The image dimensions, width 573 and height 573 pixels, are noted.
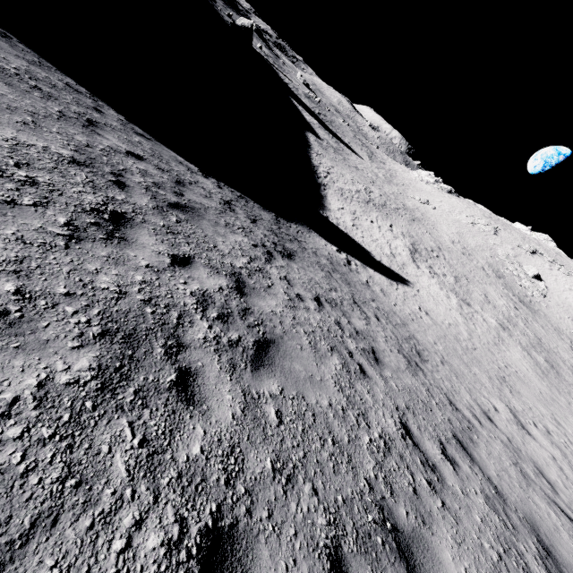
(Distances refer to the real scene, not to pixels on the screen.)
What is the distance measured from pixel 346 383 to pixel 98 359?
382cm

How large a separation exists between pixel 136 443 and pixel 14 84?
274 inches

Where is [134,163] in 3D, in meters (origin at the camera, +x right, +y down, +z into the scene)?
(-3.45, -2.79, 6.50)

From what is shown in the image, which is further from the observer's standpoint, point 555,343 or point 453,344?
point 555,343

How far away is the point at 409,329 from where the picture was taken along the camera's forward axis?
1266cm

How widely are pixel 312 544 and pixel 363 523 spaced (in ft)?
2.58

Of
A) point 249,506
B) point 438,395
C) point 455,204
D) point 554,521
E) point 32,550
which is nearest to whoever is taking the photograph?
point 32,550

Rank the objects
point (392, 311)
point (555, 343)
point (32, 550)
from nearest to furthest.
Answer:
point (32, 550) < point (392, 311) < point (555, 343)

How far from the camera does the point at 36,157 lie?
395 cm

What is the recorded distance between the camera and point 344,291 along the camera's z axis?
1094 centimetres

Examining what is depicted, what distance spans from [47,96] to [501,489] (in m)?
12.0

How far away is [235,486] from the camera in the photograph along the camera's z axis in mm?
2244

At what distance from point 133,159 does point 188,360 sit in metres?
5.80

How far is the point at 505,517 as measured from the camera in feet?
15.6

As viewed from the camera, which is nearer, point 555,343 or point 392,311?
point 392,311

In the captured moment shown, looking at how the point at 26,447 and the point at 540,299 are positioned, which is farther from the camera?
the point at 540,299

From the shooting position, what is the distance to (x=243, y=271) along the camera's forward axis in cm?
592

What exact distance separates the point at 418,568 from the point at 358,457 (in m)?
1.06

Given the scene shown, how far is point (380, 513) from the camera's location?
10.1ft

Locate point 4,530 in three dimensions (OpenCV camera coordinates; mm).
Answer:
(-1325, 1144, 1344)

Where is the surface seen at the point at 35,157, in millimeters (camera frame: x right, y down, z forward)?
(-3451, -1778, 3938)

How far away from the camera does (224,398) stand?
2.87 metres

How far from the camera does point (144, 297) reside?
325 cm
